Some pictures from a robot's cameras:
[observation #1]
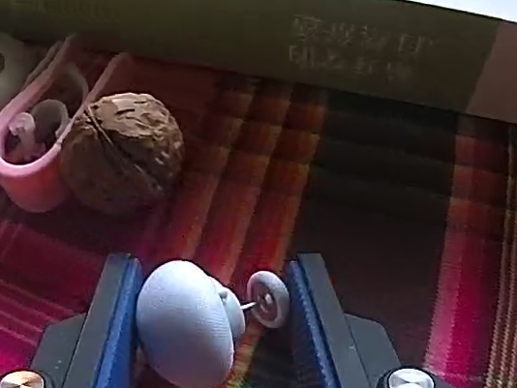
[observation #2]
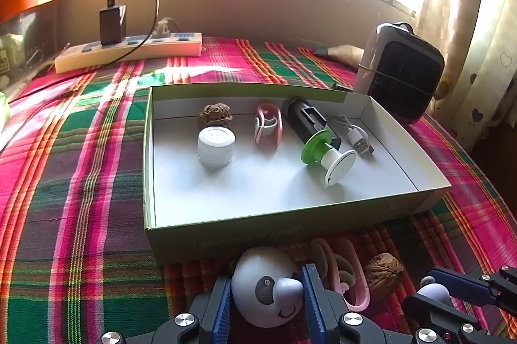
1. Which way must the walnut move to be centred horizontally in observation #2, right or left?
Left
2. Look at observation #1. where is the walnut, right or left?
Left
